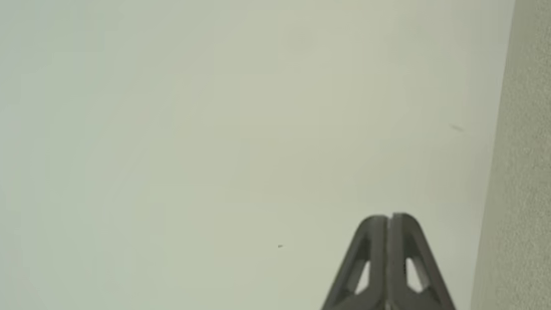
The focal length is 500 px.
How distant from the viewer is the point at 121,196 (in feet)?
2.170

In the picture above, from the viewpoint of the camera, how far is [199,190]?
0.649 metres

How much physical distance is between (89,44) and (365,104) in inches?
12.83

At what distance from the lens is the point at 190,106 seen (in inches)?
26.06

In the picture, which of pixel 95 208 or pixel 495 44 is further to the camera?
pixel 95 208

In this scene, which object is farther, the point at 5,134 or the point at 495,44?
the point at 5,134

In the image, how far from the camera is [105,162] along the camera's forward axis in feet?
2.163

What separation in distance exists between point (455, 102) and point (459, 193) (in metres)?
0.118

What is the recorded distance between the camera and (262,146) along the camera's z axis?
0.647 metres

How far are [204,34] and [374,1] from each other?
0.203 m

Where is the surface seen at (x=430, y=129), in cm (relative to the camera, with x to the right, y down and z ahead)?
(19.3, -3.5, 60.7)

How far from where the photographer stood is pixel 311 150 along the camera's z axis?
0.640m

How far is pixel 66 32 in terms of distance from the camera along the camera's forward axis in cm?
65.9

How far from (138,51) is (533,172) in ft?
1.606

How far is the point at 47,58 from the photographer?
649 millimetres

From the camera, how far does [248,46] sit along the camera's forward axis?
626mm

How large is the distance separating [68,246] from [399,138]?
1.439 feet

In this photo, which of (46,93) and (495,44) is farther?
(46,93)

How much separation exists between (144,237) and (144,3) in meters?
0.278

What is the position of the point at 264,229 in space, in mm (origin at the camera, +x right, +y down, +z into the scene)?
(-14, 94, 641)

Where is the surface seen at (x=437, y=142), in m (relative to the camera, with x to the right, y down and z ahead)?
(0.204, -0.019, 0.609)
